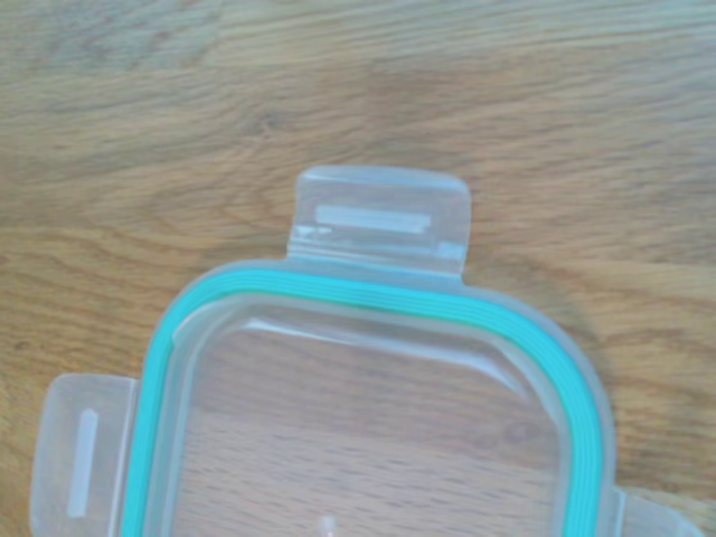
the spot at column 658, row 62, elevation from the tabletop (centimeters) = 0.0
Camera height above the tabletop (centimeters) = 16.2
